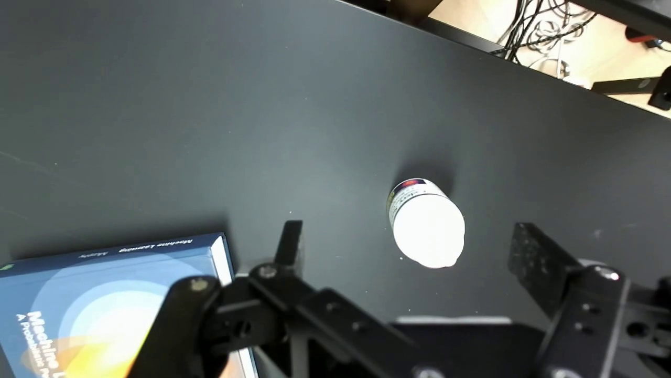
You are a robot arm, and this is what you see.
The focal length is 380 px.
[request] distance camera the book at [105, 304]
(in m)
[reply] ~0.370m
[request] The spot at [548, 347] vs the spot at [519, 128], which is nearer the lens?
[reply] The spot at [548, 347]
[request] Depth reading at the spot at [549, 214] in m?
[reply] ~0.376m
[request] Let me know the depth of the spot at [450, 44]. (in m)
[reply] ~0.340m
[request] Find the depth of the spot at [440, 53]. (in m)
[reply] ~0.342m
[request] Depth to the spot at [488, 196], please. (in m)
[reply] ~0.374m
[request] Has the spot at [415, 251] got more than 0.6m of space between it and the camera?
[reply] No
